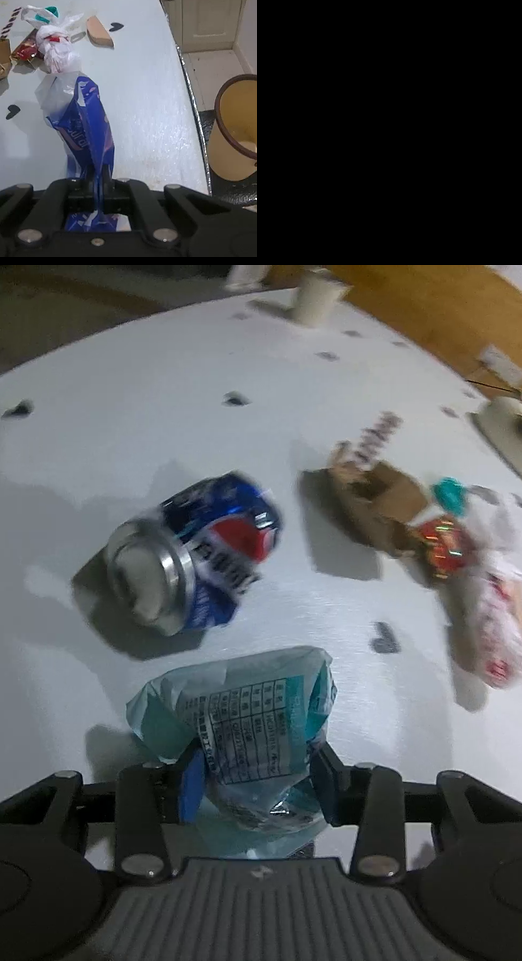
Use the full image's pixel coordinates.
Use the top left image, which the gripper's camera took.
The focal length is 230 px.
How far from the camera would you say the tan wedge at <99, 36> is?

35.8 cm.

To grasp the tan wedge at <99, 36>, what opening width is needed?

3.2 cm.

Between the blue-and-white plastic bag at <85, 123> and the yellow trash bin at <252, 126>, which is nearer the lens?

The blue-and-white plastic bag.

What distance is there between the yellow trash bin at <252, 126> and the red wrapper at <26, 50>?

70.4 cm.

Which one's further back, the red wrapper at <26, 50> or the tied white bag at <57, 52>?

The red wrapper.

